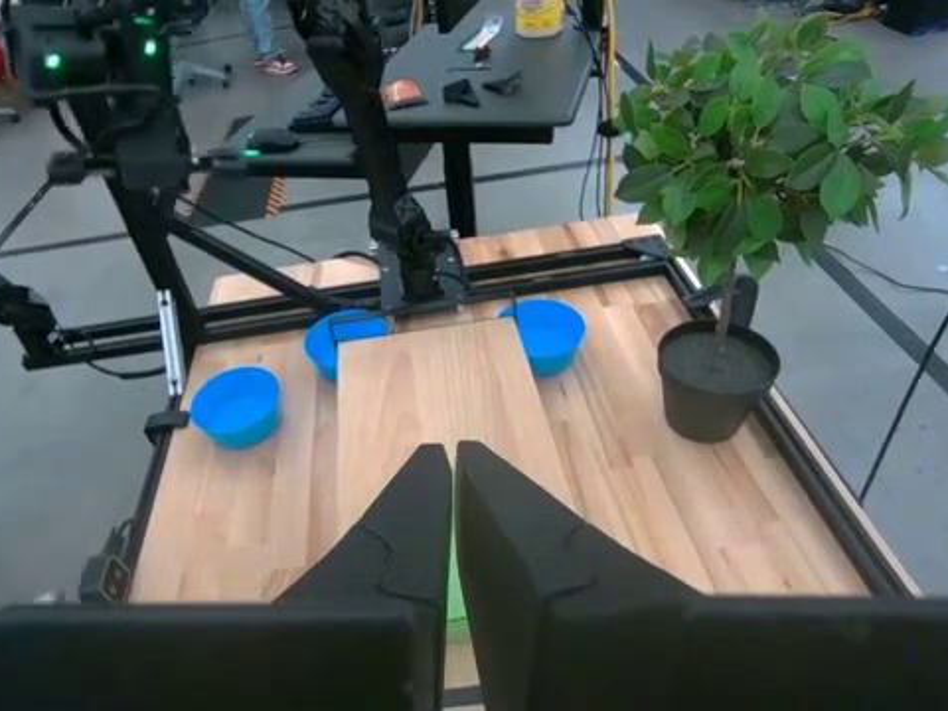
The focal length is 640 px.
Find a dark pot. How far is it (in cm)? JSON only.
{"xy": [719, 376], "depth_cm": 68.0}
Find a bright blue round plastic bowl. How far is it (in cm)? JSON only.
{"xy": [236, 397], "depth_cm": 87.3}
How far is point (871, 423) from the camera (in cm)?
169.1
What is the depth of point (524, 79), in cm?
122.6
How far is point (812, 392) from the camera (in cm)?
180.2
